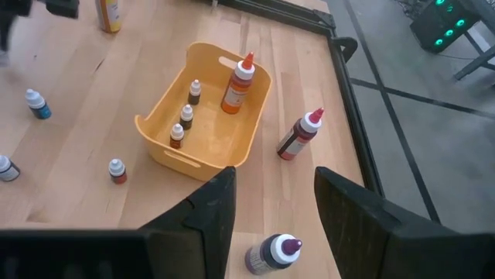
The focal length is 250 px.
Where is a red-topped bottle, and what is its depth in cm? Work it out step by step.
Location: (303, 132)
Endpoints: (293, 125), (309, 140)
Size in pixels = sqrt((309 - 293)**2 + (140 - 125)**2) = 22 px
True size ~ 3.2 cm
Distance = focal length * true size / size in pixels = 250 * 3.2 / 22 = 36.4 cm
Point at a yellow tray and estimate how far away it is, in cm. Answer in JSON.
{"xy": [219, 138], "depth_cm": 40.6}
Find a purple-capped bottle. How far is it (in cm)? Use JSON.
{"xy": [271, 256], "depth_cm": 25.8}
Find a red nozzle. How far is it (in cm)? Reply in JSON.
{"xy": [317, 115], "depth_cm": 35.2}
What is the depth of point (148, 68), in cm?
44.4
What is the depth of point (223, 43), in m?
0.546
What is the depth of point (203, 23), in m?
0.560
